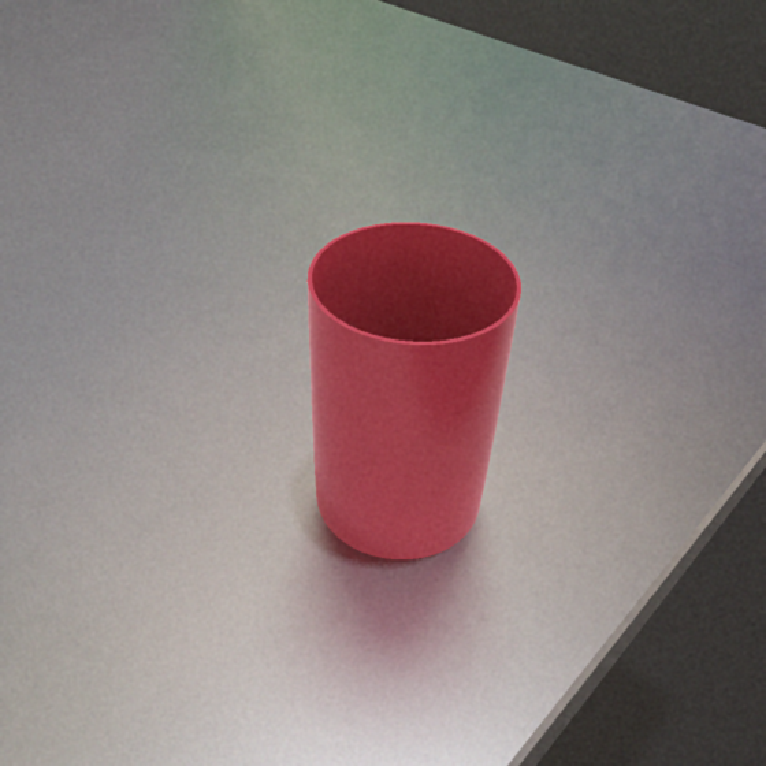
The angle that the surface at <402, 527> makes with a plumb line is 1°.
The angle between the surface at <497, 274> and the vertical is 0°.
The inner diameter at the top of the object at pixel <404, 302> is 5.7 cm.
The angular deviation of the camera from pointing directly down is 48°.
